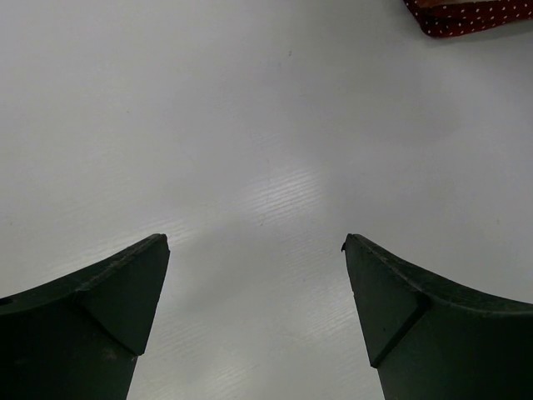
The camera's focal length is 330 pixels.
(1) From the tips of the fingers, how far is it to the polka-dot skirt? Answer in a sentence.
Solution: The gap from the gripper tips to the polka-dot skirt is around 39.9cm.
